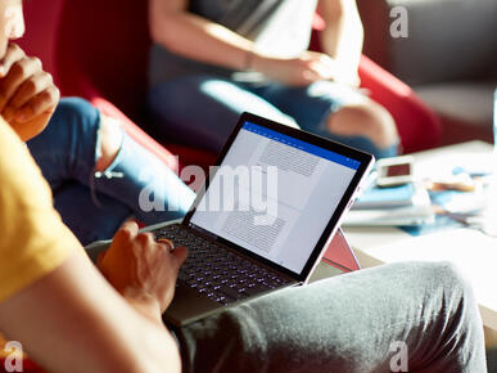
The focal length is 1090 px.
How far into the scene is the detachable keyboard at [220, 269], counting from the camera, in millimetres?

~1621 millimetres

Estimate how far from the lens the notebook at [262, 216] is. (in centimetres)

~166.6 centimetres

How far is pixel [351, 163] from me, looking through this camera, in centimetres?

~160.5 centimetres

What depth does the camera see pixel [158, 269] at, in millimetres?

~1444 millimetres

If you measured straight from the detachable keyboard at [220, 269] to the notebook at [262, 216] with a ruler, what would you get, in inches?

~4.4 inches

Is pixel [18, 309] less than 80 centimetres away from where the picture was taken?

no

